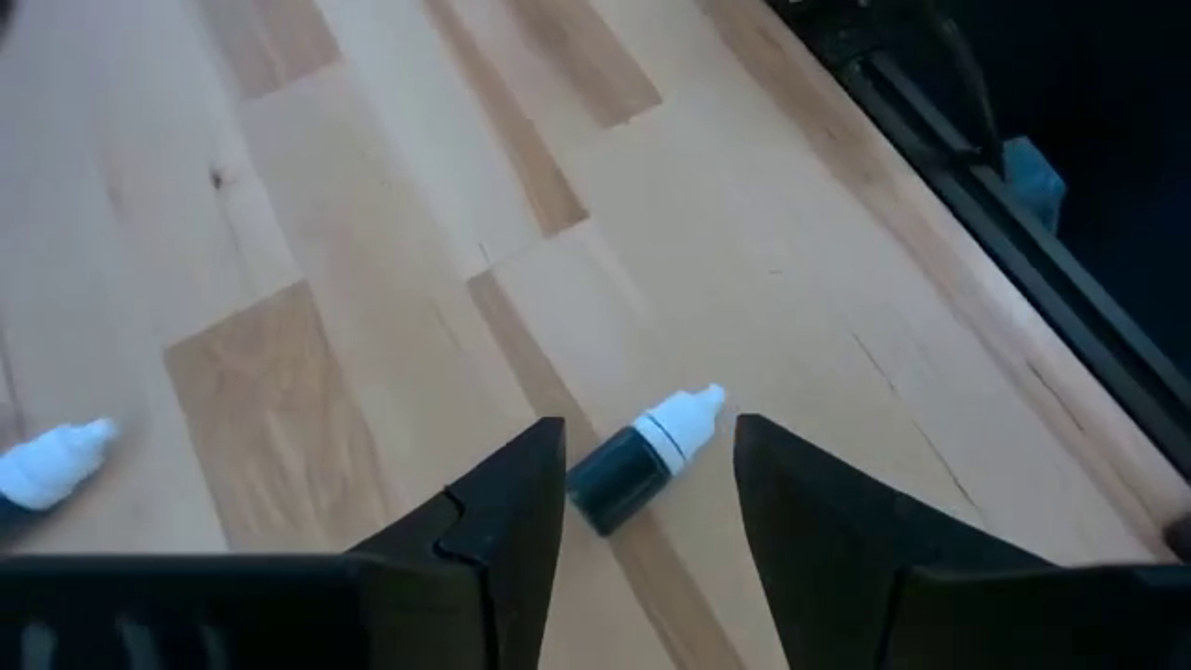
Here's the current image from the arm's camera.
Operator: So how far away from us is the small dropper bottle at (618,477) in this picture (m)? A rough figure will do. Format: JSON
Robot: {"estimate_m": 0.15}
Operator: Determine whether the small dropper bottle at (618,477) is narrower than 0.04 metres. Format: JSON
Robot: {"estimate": true}
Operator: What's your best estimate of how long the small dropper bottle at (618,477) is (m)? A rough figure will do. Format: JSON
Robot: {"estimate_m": 0.05}
